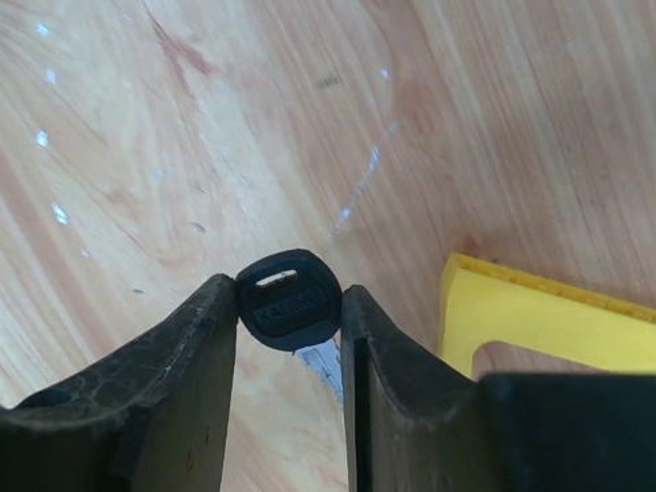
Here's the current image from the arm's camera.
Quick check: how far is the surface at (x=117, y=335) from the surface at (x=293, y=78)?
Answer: 11.4 cm
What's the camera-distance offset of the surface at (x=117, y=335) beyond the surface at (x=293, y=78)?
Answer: 3.5 cm
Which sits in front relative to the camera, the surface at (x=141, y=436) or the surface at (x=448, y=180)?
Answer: The surface at (x=141, y=436)
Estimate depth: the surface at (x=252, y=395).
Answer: 21.7 cm
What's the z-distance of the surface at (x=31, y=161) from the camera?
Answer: 19.1 cm
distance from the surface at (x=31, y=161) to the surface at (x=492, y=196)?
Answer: 15.4 cm
